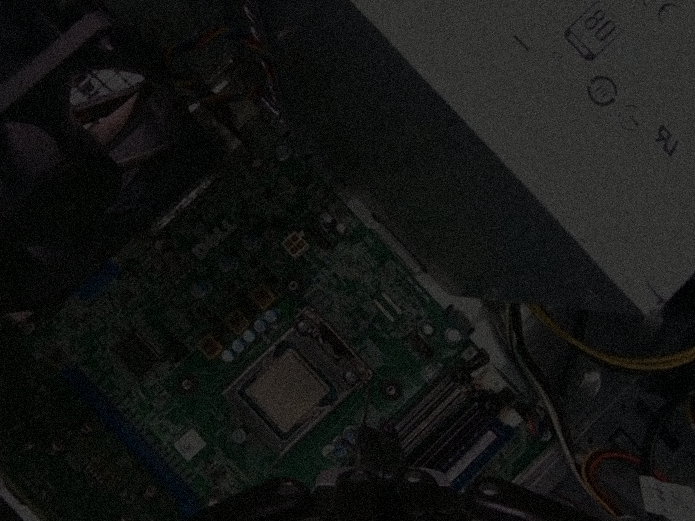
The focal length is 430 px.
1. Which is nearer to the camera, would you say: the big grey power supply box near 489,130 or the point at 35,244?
big grey power supply box near 489,130
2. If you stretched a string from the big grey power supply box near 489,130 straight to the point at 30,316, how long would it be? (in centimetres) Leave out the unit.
22.2
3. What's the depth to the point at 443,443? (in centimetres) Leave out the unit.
22.0
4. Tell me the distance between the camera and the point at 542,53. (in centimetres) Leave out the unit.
9.1
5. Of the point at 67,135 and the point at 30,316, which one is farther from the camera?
point at 30,316
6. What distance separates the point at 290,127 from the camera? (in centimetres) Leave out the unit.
23.9
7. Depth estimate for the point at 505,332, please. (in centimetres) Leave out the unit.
23.9
